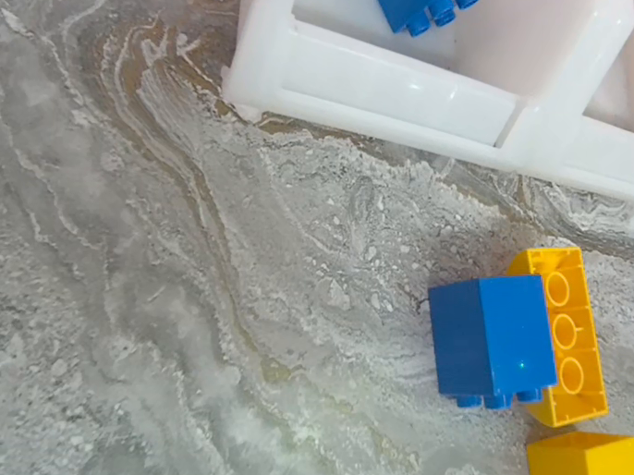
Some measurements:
Looking at a transparency of this image from the side where it reads correctly, is the yellow lego at (589,474) to the right or left?
A: left
B: right
Answer: B
Along the image's horizontal, which way should someone push the blue brick at (490,316) to move it toward the yellow lego at (589,474), right or left?
A: left
B: right
Answer: B
Mirror this picture across its horizontal midline: is the blue brick at (490,316) now right or left of centre?
A: left
B: right
Answer: B
